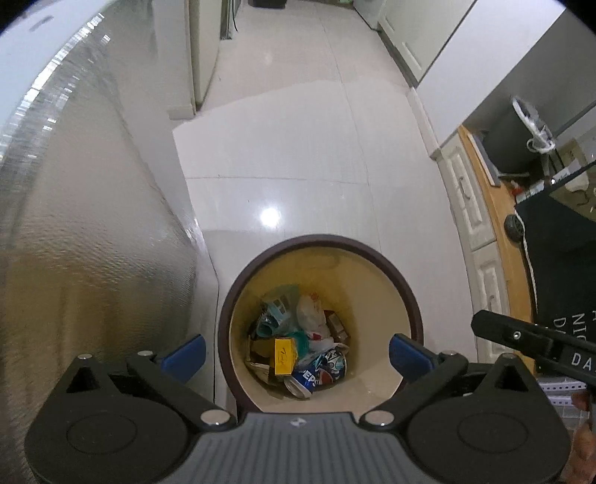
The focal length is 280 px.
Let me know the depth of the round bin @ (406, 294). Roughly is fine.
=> Roughly 13 inches.
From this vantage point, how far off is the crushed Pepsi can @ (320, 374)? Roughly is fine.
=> Roughly 18 inches.
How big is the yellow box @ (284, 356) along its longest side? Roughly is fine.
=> Roughly 2 inches.
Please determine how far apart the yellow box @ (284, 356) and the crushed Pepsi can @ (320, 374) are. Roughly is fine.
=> Roughly 4 inches.
